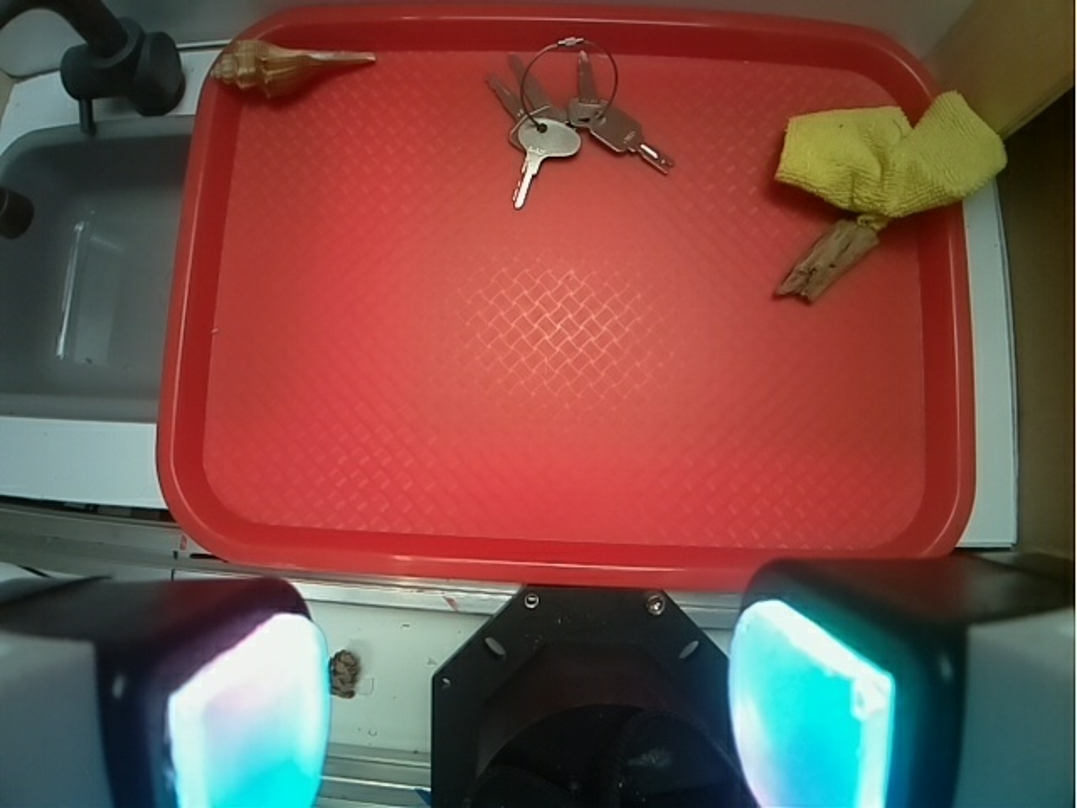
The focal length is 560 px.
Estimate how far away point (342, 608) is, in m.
0.280
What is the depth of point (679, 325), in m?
0.282
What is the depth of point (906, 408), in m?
0.275
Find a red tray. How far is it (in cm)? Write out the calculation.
Position in the image: (556, 436)
Endpoints: (176, 281), (968, 309)
Apparent size = √((968 − 176)² + (309 − 281)²) = 792 px
Actual size ≈ 40.9 cm
Distance = focal length × actual size / apparent size = 560 × 40.9 / 792 = 28.9 cm
